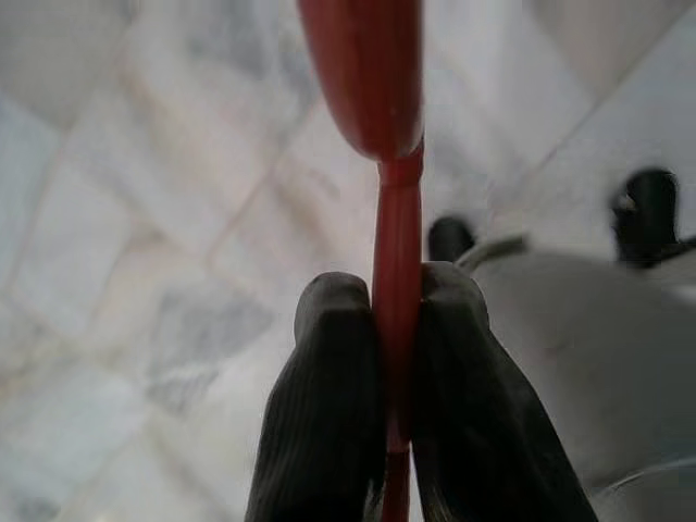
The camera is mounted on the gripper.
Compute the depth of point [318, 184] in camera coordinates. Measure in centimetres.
61.6

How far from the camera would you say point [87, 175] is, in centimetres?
66.0

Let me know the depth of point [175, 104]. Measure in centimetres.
61.8

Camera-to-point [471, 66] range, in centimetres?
56.0

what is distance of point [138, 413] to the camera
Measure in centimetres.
75.9

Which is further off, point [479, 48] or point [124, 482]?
point [124, 482]

